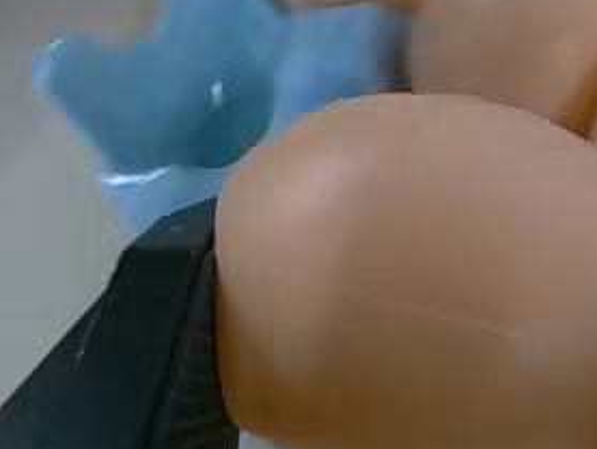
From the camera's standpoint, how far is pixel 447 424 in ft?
0.24

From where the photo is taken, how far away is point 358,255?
7.4 cm

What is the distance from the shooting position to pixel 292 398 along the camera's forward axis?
0.08 metres

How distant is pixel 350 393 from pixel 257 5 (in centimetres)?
13.0

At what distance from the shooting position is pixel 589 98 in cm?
14.8

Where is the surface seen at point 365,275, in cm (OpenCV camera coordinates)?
(0.6, 0.4, 7.3)

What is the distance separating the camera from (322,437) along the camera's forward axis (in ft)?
0.25

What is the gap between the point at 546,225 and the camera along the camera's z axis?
73mm

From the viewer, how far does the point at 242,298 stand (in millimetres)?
78

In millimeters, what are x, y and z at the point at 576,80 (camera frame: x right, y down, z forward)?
(50, -26, 146)

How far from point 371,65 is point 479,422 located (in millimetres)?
112

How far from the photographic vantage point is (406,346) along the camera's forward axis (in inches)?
2.85

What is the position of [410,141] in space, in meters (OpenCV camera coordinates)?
(0.010, -0.008, 0.078)

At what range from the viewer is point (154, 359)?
0.07m

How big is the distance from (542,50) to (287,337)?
0.09 metres

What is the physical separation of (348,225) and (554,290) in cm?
1.9

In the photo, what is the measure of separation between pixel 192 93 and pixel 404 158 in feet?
0.40
